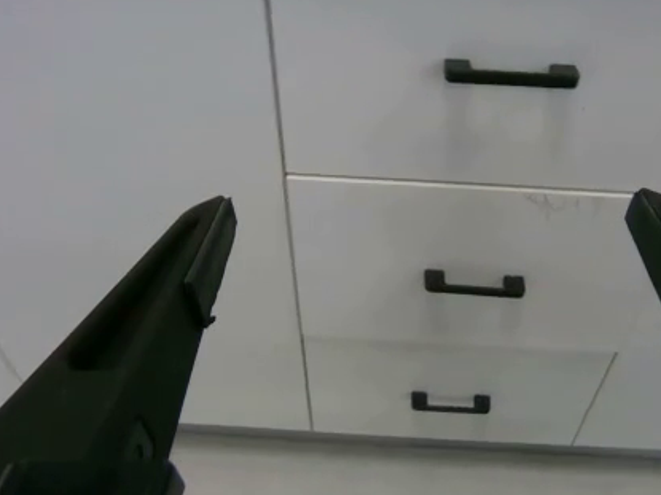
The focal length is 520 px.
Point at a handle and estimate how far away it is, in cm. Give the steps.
Position in the image: (559, 77)
Endpoints: (444, 70), (578, 77)
Size in pixels = √((578 − 444)² + (77 − 70)²) = 134 px
Physical size ≈ 9.9 cm
Depth = focal length × physical size / size in pixels = 520 × 9.9 / 134 = 38.4 cm
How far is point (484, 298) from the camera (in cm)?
53.8
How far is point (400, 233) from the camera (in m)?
0.49
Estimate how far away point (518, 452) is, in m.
0.77
